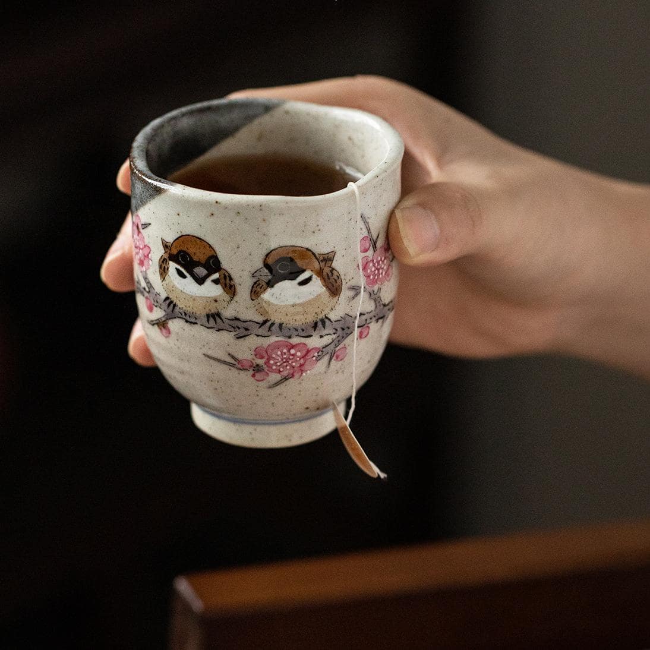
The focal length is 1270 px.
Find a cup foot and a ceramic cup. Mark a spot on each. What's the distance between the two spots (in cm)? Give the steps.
Cup foot: at (264, 428), depth ~ 39.0 cm
Ceramic cup: at (263, 268), depth ~ 34.0 cm
Offset in the image plane ~ 4.7 cm
Depth offset = 39.0 - 34.0 = 5.0 cm
Straight-line distance = sqrt(offset in the image plane**2 + depth offset**2) = sqrt(4.7**2 + 5.0**2) = 6.9 cm
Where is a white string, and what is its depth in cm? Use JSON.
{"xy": [360, 297], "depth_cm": 35.7}
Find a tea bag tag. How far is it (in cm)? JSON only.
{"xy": [355, 447], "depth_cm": 37.9}
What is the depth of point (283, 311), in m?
0.347
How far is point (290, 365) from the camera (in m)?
0.359
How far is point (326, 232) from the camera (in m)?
0.340
